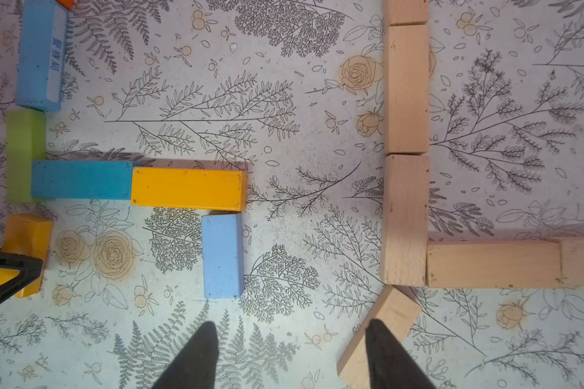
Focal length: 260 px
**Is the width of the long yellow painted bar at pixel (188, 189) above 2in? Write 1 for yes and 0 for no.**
0

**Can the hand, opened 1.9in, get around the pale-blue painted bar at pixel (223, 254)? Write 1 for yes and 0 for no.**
1

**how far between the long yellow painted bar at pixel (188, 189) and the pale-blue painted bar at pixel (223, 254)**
2.2in.

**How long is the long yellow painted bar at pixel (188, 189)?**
3.7in.

